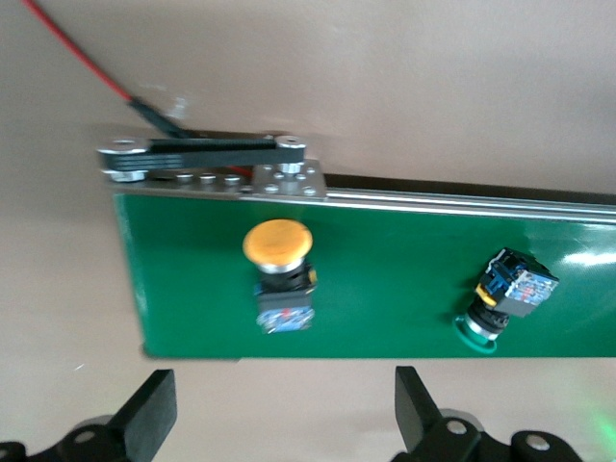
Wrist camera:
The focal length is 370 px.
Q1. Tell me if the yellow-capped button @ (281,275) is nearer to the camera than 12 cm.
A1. No

